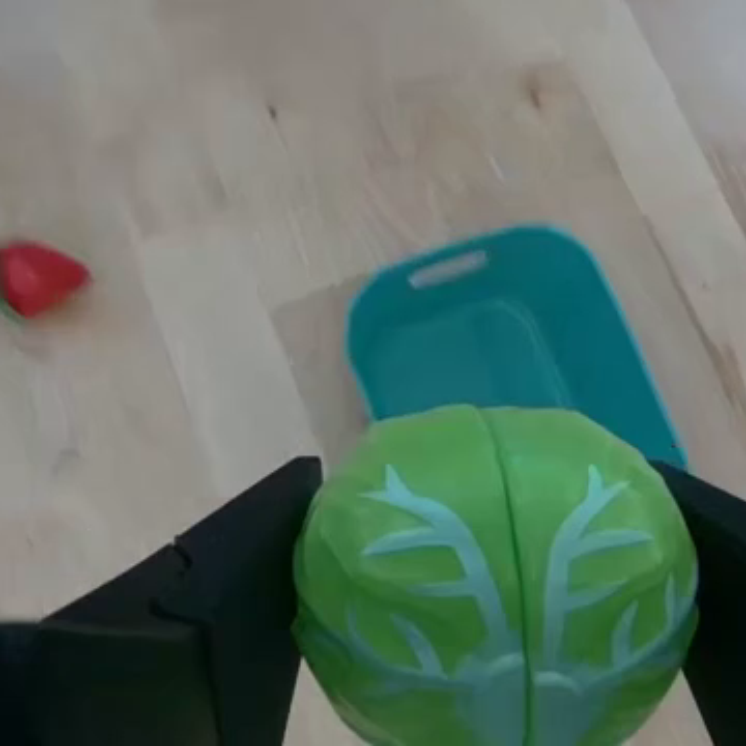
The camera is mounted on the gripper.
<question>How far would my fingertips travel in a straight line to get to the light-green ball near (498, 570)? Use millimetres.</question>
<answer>39 mm</answer>
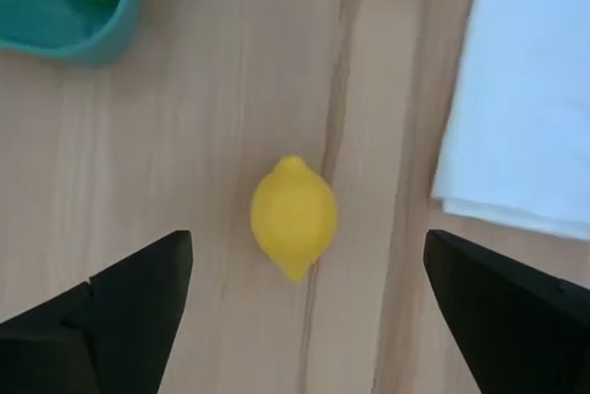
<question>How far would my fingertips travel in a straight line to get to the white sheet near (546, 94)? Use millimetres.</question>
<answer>211 mm</answer>
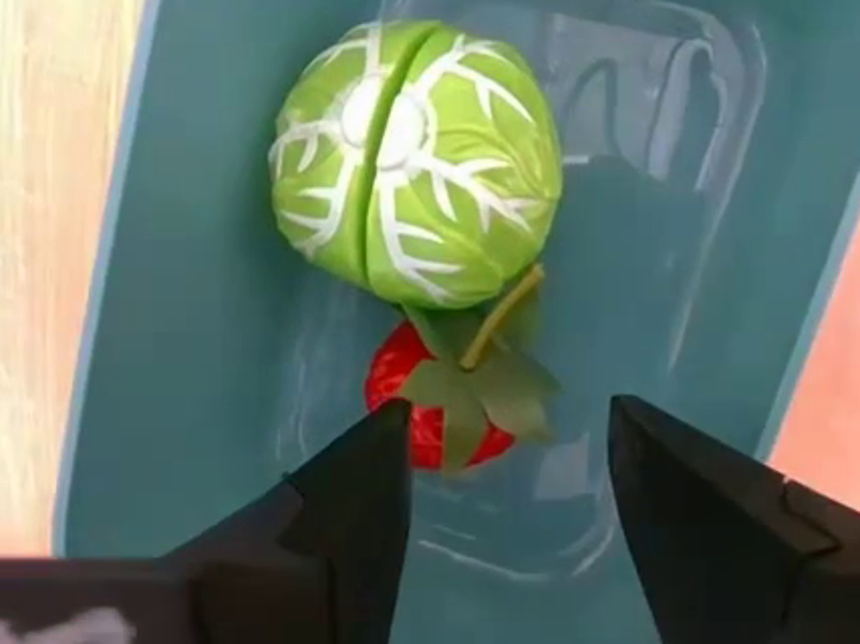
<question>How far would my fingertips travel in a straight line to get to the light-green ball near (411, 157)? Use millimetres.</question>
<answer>45 mm</answer>
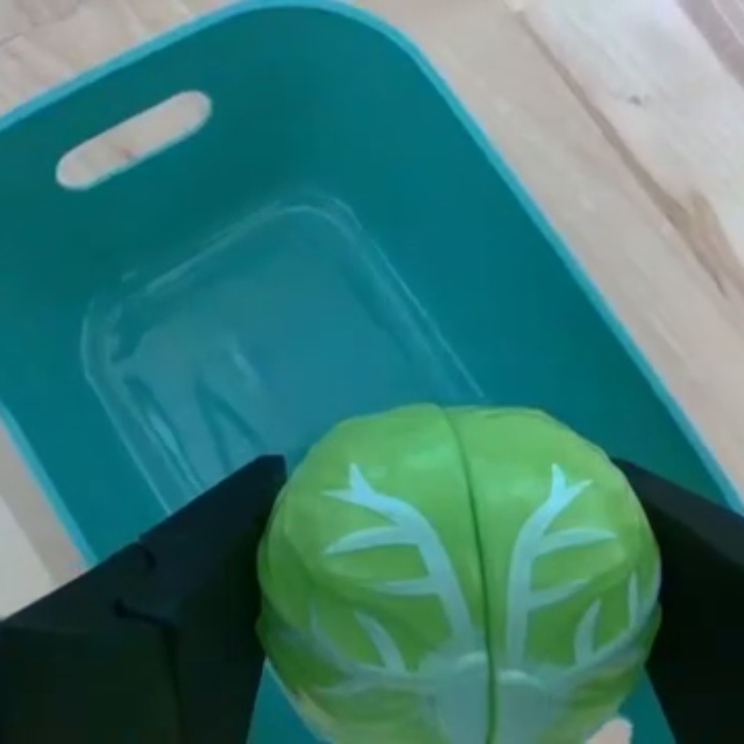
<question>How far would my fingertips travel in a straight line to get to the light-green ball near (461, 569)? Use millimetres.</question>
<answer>37 mm</answer>
